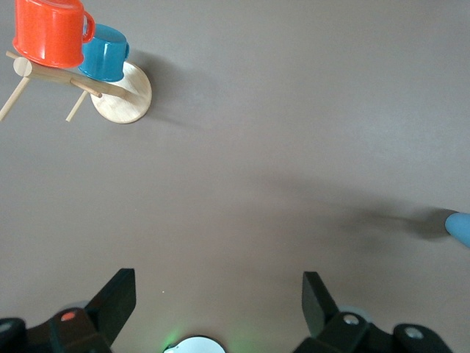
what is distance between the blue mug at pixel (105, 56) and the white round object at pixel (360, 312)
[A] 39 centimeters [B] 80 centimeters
B
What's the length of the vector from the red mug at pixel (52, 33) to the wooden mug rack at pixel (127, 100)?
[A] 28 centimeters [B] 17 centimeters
A
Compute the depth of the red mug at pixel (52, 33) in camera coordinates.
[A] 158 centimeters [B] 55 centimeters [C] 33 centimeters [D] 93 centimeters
C
